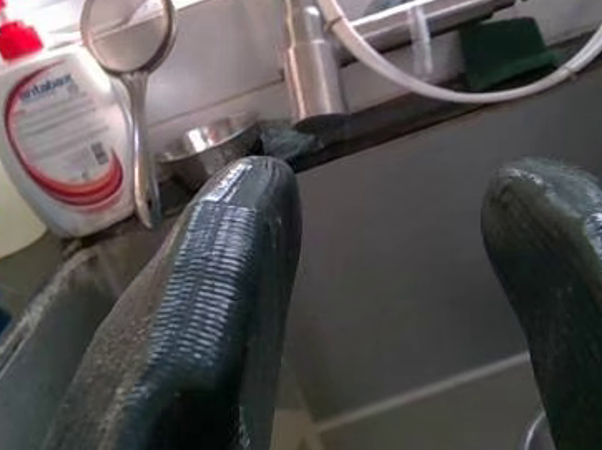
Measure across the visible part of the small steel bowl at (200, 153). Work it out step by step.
Physical span ≈ 8.0 cm
Edges: (166, 177), (255, 118)
Span in the image = √((255 − 166)² + (177 − 118)²) = 107 px
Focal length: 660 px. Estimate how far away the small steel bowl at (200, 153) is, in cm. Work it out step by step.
Depth = focal length × physical span / span in the image = 660 × 8.0 / 107 = 49.3 cm
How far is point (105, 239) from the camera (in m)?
0.487
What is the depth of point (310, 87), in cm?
26.3
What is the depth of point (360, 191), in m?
0.490
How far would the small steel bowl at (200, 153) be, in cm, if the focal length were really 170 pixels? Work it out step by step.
Depth = focal length × physical span / span in the image = 170 × 8.0 / 107 = 12.7 cm
